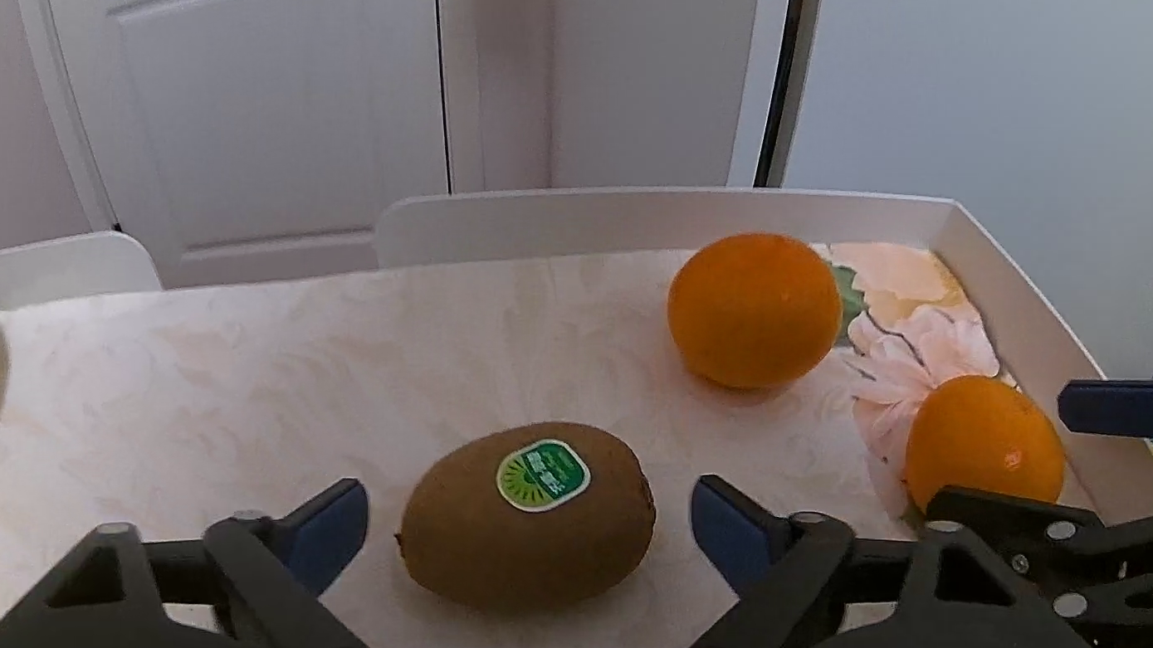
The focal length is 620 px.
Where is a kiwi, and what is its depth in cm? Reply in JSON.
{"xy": [500, 526], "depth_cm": 13.9}
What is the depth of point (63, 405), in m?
0.20
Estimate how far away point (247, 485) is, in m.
0.18
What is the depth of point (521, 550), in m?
0.14
